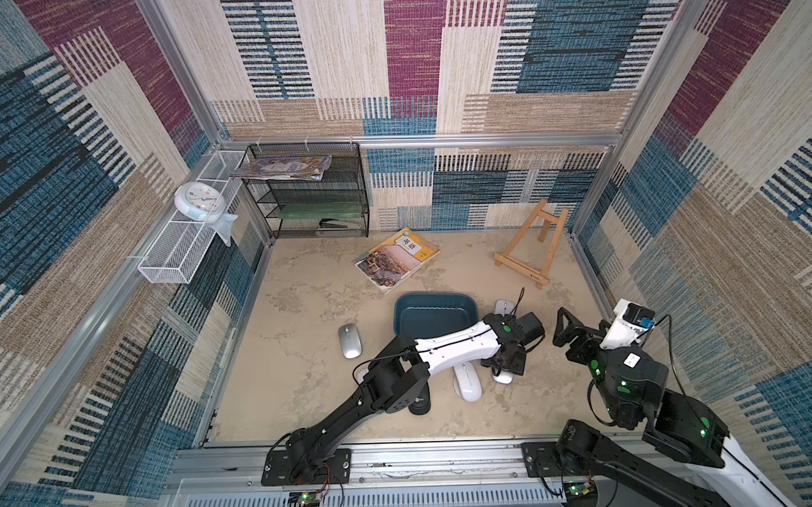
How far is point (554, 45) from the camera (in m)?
0.78
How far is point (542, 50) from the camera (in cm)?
78.6
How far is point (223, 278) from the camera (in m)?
0.97
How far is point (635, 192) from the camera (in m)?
0.93
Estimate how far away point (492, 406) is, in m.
0.84
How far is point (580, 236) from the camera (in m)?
1.24
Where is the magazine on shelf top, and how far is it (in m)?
(309, 167), 0.887 m
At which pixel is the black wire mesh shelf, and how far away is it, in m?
(334, 205), 1.138 m
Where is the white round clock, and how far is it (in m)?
(204, 202), 0.766 m
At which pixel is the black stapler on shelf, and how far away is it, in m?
(325, 222), 1.115 m
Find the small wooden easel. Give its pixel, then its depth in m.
(514, 264), 1.065 m
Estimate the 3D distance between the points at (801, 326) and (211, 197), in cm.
120.5
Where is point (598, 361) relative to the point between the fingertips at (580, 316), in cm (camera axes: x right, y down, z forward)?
-2.5, 5.9, -10.6
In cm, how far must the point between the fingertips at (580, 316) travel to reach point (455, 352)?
26.8
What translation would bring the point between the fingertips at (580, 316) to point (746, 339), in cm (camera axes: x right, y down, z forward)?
32.5, 4.4, -1.0
